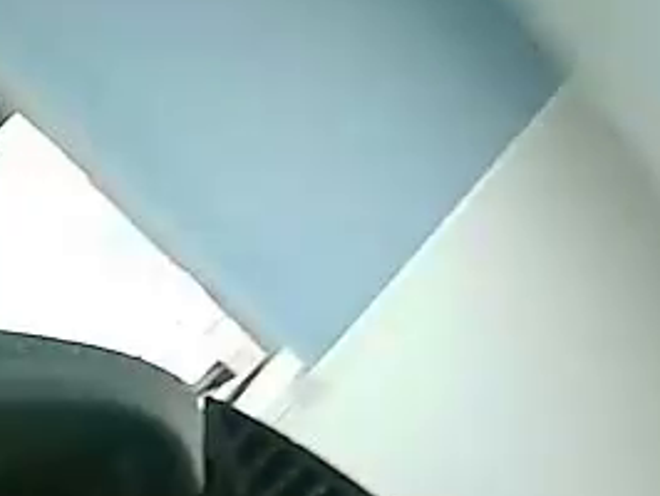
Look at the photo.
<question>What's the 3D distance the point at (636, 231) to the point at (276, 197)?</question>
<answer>It's about 0.81 metres.</answer>
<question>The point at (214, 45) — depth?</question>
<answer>Close to 2.17 metres.</answer>
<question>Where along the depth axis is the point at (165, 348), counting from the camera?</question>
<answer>It's roughly 2.40 metres from the lens.</answer>
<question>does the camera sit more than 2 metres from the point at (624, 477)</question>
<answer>yep</answer>
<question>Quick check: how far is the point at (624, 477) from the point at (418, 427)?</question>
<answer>I get 0.51 metres.</answer>
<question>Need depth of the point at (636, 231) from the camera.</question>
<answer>It's 2.50 metres away.</answer>
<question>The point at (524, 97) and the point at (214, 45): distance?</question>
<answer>Roughly 0.67 metres.</answer>
